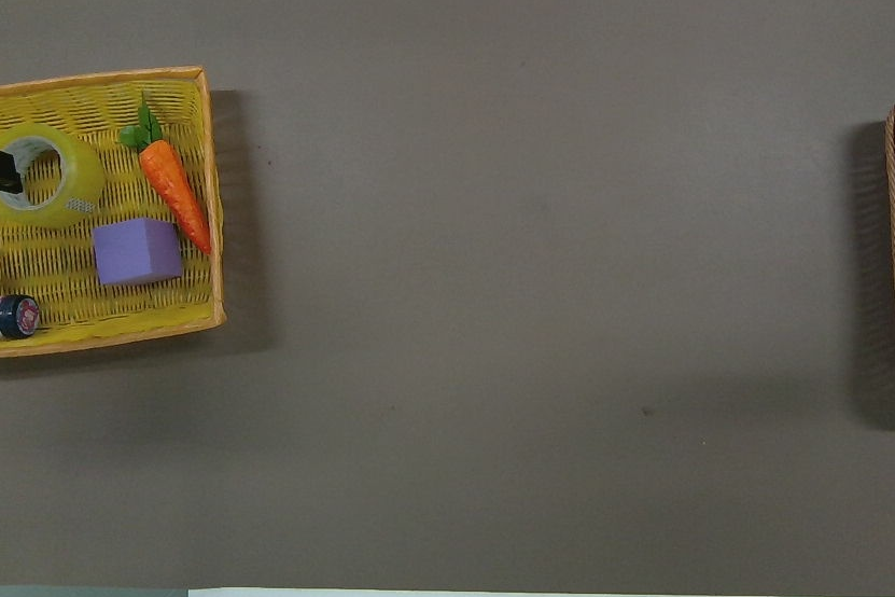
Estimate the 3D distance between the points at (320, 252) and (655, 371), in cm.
40.8
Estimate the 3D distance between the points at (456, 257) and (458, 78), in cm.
21.3
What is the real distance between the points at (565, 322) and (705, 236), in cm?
19.0
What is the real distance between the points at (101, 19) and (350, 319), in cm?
46.6
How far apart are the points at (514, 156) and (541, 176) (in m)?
0.039
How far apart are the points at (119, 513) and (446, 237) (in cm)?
47.3
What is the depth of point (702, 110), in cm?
86.8
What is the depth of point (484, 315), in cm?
84.4
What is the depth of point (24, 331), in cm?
80.4
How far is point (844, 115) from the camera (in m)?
0.869
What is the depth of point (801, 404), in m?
0.842
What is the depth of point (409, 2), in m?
0.880
